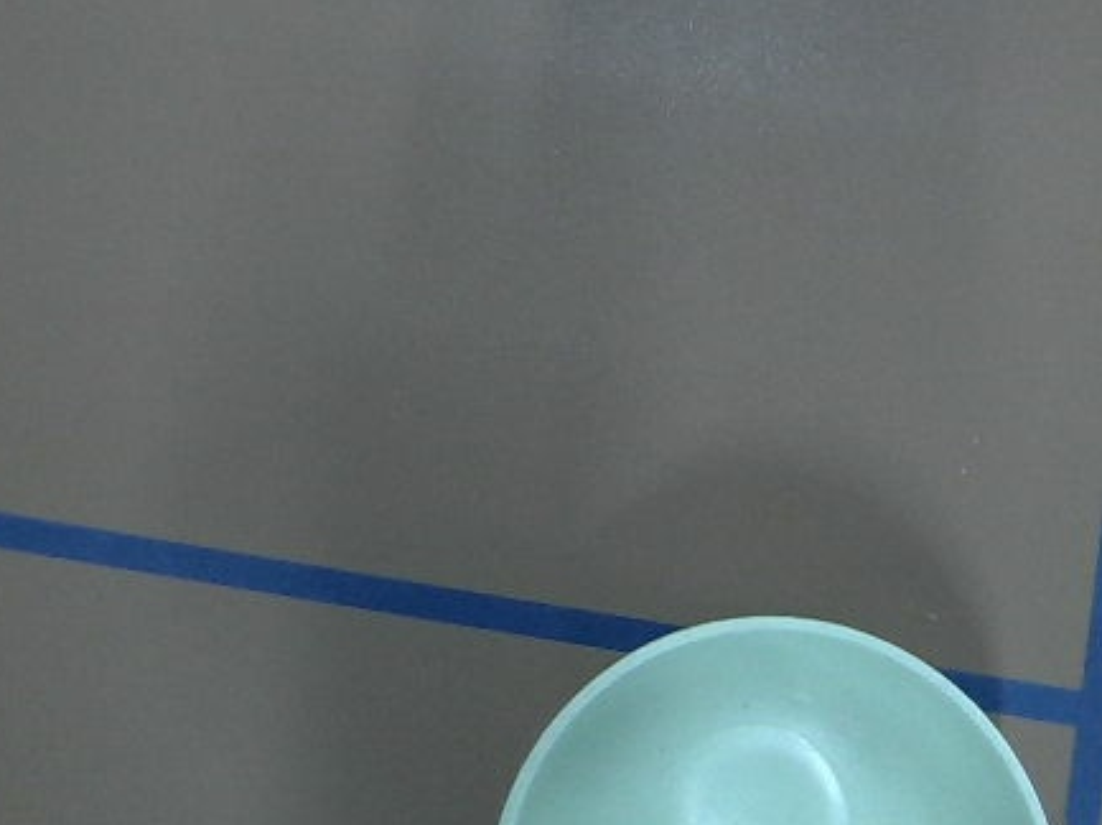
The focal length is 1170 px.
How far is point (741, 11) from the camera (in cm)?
35.5
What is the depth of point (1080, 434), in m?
0.341
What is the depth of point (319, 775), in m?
0.334
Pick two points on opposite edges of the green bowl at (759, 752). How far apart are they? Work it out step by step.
Physical size ≈ 11.4 cm
Edge pixels: (530, 753), (1011, 753)
Size in pixels = 1011 - 530 = 481 px
